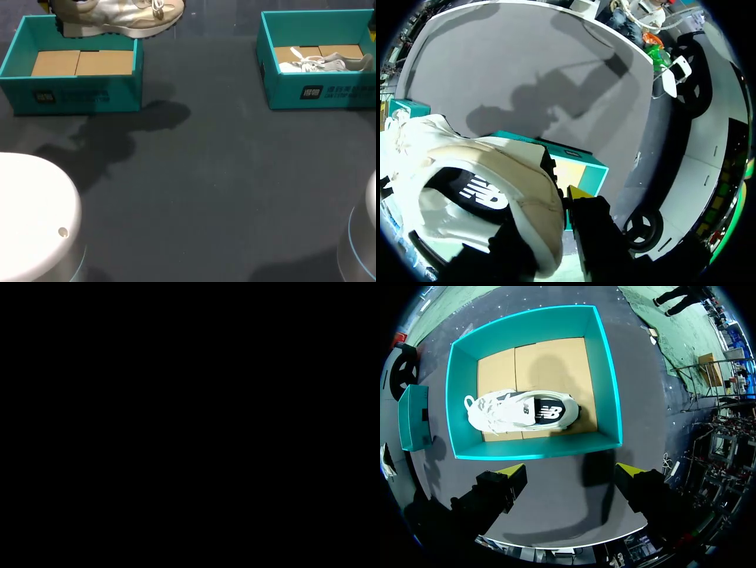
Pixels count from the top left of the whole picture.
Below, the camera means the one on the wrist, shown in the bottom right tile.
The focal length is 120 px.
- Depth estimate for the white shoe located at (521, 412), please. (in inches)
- Roughly 9in.
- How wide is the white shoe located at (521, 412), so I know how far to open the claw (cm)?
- 8cm, roughly.
